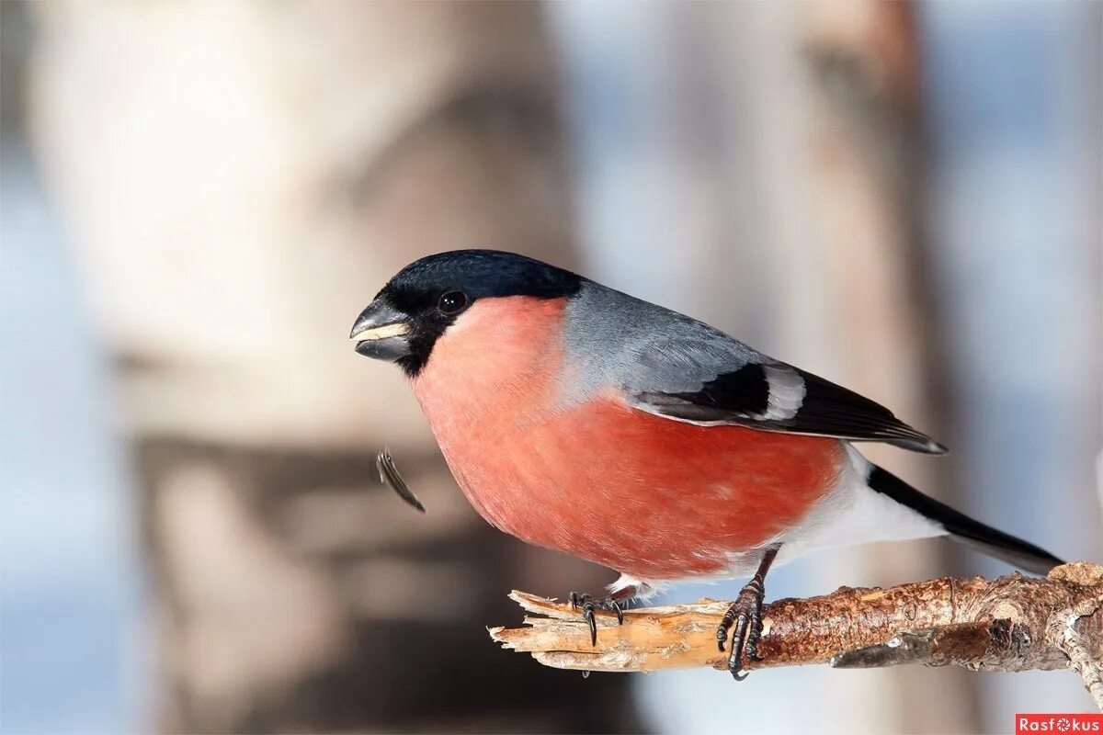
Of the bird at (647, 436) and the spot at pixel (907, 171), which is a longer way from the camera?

spot at pixel (907, 171)

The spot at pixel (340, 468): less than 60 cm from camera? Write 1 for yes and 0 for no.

1

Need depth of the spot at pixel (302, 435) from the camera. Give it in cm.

38.0

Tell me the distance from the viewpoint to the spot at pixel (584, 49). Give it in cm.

42.0

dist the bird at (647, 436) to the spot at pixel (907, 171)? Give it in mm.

164

